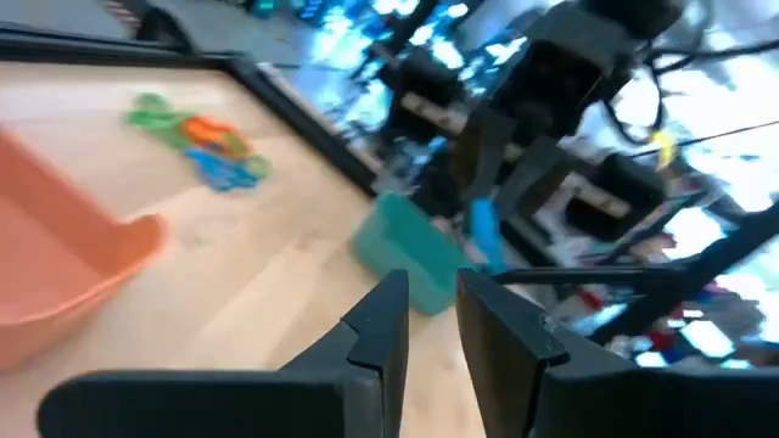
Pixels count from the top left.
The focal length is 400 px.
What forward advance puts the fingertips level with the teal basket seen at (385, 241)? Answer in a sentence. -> The remaining forward travel before the fingers are even with the teal basket seen at (385, 241) is 12 in.
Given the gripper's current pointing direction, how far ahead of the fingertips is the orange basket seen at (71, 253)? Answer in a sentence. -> The gripper's remaining advance to be level with the orange basket seen at (71, 253) is 4 in.
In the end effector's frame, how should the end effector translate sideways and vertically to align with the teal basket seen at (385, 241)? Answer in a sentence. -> The in-plane displacement from the gripper axis to the teal basket seen at (385, 241) amounts to 1 in to the left and 4 in down.
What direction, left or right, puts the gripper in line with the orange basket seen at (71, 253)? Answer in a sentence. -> Horizontally, the orange basket seen at (71, 253) is offset from the gripper to the left.
